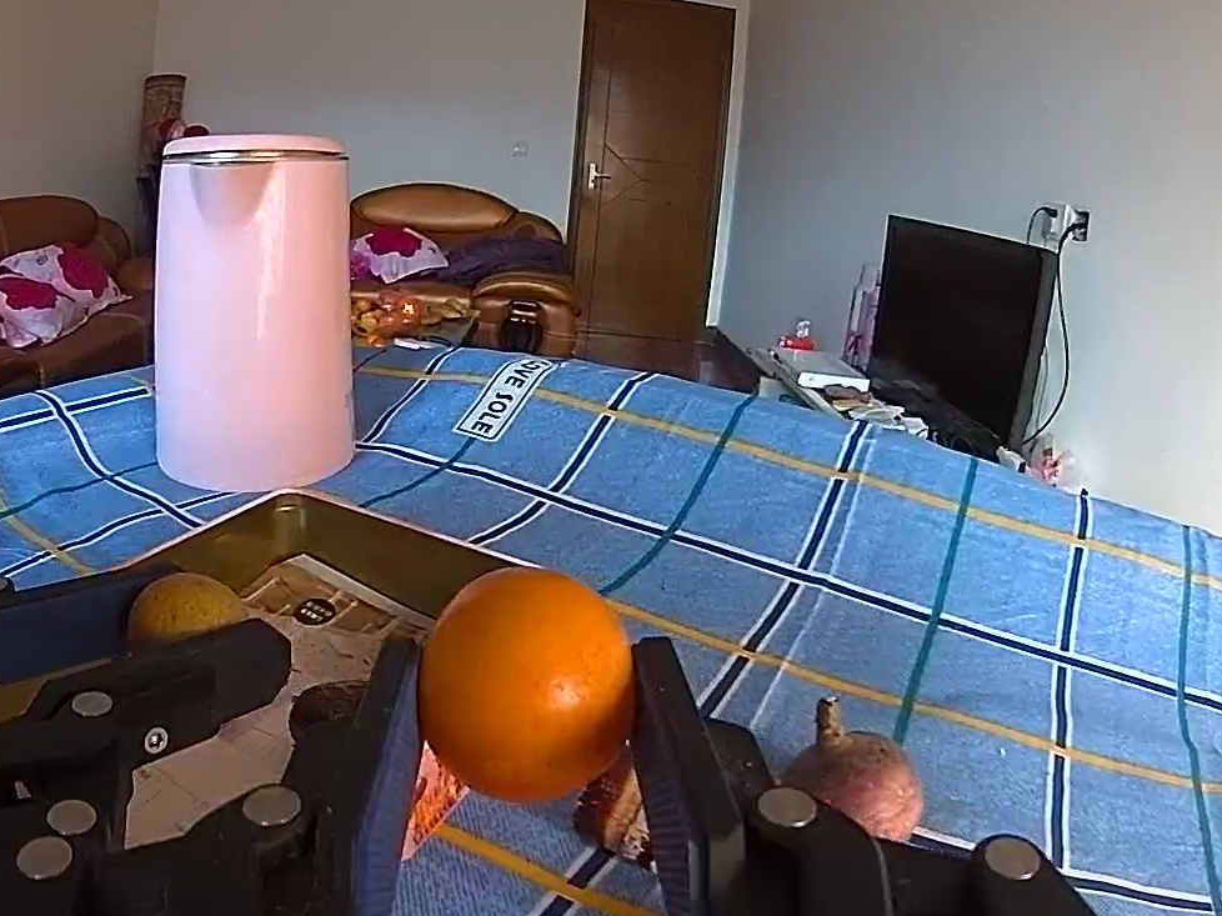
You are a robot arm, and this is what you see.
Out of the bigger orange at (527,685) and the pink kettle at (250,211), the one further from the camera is the pink kettle.
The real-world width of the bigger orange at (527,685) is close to 3.1 centimeters.
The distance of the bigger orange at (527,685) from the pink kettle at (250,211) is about 37.6 centimeters.
